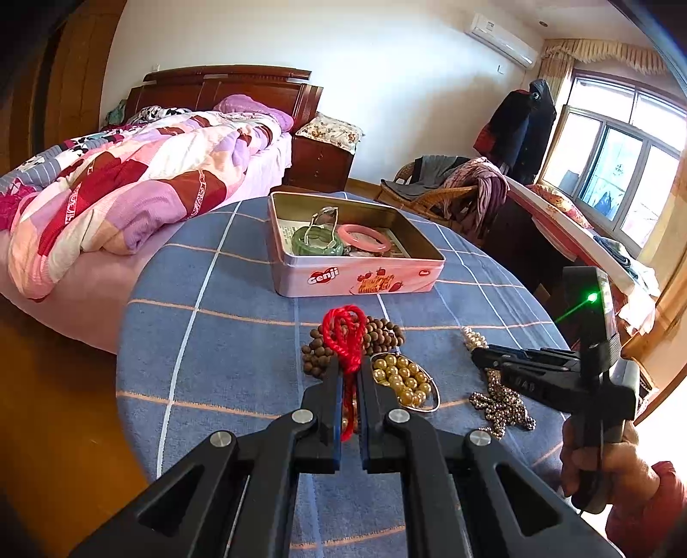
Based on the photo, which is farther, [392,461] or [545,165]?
[545,165]

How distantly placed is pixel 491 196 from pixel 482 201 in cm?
8.6

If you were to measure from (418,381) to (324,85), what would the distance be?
8.407ft

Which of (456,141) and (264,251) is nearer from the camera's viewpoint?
(264,251)

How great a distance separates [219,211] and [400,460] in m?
0.358

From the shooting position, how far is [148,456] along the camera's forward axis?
0.100 meters

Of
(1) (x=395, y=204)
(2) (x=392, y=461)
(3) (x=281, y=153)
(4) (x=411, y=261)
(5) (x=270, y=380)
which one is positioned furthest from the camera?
(3) (x=281, y=153)

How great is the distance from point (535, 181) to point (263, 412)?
2.812 meters

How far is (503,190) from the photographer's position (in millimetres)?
1140

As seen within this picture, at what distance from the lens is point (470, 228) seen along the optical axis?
117.7 centimetres

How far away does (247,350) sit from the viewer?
0.628 ft

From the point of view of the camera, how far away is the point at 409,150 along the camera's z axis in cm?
229.1

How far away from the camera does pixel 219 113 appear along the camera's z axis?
1.444 meters

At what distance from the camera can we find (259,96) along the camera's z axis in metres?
1.691

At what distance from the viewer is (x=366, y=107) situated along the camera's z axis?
6.535 feet

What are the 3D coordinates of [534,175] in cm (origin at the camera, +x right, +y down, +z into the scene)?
(165.0, -105.8, 170.8)

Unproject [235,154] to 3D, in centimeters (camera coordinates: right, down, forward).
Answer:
(-39.4, -50.2, 78.2)
